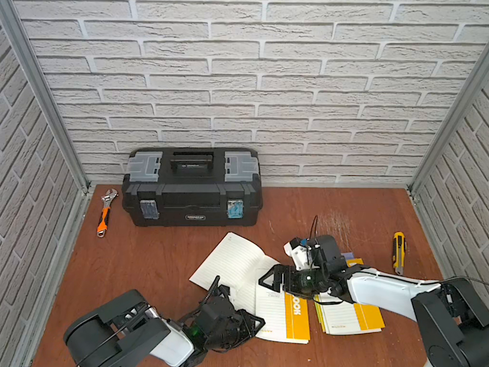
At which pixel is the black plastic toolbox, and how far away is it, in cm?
(162, 186), 98.0 cm
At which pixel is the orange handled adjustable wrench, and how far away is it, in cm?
(103, 222), 110.9 cm
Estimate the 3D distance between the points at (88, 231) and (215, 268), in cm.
43.2
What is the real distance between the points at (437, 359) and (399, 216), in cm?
73.6
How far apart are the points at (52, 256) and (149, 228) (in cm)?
30.9
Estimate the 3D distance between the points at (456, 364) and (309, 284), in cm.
36.8
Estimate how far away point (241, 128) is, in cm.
109.6
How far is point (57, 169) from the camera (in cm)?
110.5
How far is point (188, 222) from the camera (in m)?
1.071
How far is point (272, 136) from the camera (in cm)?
112.1
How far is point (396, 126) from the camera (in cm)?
109.3
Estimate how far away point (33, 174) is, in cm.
96.2
